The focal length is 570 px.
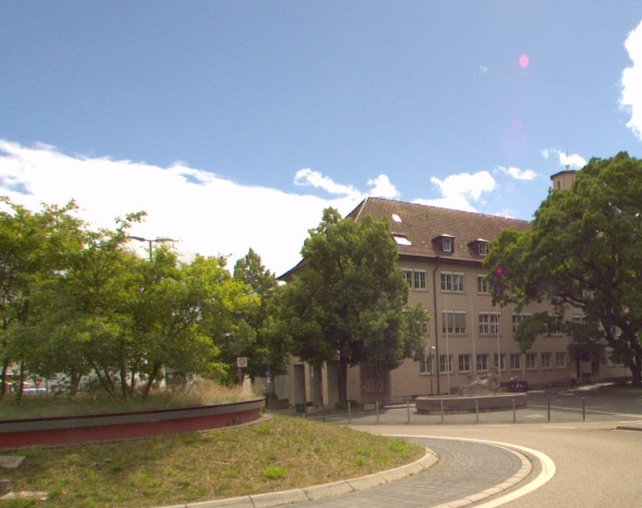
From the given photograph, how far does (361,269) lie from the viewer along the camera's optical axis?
34.5 metres

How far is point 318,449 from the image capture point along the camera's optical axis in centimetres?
989

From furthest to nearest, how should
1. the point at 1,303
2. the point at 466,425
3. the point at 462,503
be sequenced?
the point at 466,425, the point at 1,303, the point at 462,503

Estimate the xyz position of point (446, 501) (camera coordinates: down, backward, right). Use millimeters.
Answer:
(3174, -6978, 1576)

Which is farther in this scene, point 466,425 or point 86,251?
point 466,425

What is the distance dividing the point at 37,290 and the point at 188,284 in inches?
109

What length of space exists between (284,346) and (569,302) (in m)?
23.8

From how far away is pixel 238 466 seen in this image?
8701mm

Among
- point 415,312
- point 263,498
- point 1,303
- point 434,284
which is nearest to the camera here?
point 263,498

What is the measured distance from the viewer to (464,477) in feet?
28.4

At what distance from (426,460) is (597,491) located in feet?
12.9

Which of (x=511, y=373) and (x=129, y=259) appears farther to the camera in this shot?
(x=511, y=373)

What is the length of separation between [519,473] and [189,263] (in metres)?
6.33

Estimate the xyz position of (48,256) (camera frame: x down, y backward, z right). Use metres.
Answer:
(0.17, -10.43, -3.96)

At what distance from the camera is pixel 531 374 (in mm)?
49169

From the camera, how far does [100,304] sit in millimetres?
10699

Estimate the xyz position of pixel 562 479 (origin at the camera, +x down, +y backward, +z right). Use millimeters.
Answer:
(3482, -8090, 3796)

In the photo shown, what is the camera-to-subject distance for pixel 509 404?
86.6 feet

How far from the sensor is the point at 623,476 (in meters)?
7.90

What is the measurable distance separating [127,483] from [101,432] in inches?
66.6

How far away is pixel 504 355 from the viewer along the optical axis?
48.6 m

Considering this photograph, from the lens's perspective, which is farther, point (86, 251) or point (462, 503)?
point (86, 251)

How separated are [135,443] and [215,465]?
4.39 feet
